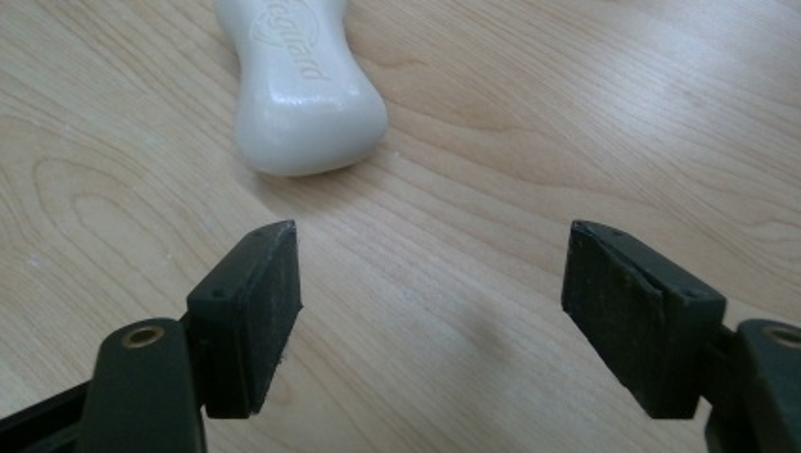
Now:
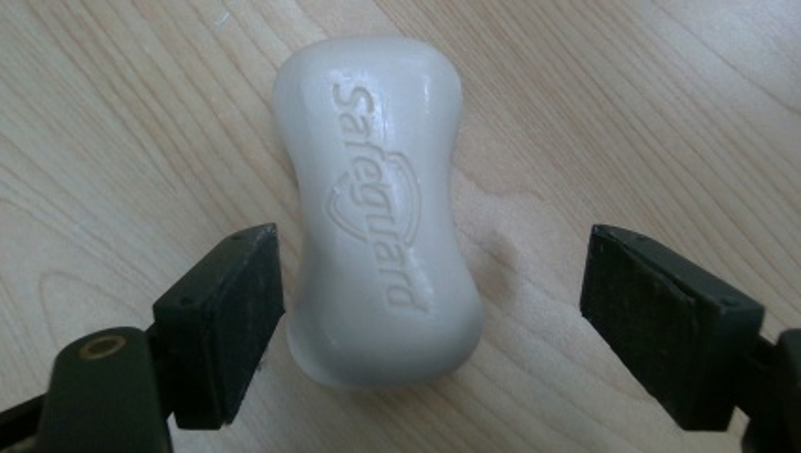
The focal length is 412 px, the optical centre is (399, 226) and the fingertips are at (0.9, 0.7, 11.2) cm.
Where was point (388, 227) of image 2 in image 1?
[296, 37]
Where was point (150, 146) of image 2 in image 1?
[126, 70]
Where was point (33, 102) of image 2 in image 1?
[37, 56]
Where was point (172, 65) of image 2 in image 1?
[143, 23]
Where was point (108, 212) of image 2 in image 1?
[93, 114]
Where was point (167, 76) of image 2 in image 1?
[139, 30]
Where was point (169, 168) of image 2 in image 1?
[141, 82]
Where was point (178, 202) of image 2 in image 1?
[148, 101]
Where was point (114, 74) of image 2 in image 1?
[100, 33]
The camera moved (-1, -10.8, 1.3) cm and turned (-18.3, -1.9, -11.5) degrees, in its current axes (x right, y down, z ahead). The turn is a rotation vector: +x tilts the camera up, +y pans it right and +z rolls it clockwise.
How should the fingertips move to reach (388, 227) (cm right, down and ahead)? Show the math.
In image 1: (296, 37)
Lens distortion: small
With the camera's turn undone = (296, 37) rotated by (18.3, 1.9, 11.5) degrees = (351, -176)
Shift in y = -176 - 227 = -403 px
Pixels from centre = -176 - 226 = -402 px
Depth = (focal length * move down - pixels from centre * move ahead) / shift = (412 * (-10.8) - (-402) * 1.3) / (-403) = (-4449.6 - (-522.6)) / (-403) = -3927 / (-403) = 9.7 cm
Right of the camera = (x - centre x) * depth / focal length = (388 - 399) * 9.7 / 412 = -0.3 cm
Down from the camera = (y - centre y) * depth / focal length = (227 - 226) * 9.7 / 412 = 0.0 cm
From the fingertips = (right, down, depth) - fingertips = (-0.3, 0.0, 9.7) - (0.9, 0.7, 11.2) = (-1.2, -0.7, -1.5) cm
Between the fingers? maybe
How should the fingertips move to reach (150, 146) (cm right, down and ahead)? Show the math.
In image 1: (126, 70)
Lens distortion: small
With the camera's turn undone = (126, 70) rotated by (18.3, 1.9, 11.5) degrees = (145, -168)
Shift in y = -168 - 146 = -314 px
Pixels from centre = -168 - 226 = -394 px
Depth = (focal length * move down - pixels from centre * move ahead) / shift = (412 * (-10.8) - (-394) * 1.3) / (-314) = (-4449.6 - (-512.2)) / (-314) = -3937.4 / (-314) = 12.5 cm
Right of the camera = (x - centre x) * depth / focal length = (150 - 399) * 12.5 / 412 = -7.6 cm
Down from the camera = (y - centre y) * depth / focal length = (146 - 226) * 12.5 / 412 = -2.4 cm
From the fingertips = (right, down, depth) - fingertips = (-7.6, -2.4, 12.5) - (0.9, 0.7, 11.2) = (-8.5, -3.1, 1.3) cm
Between the fingers? no
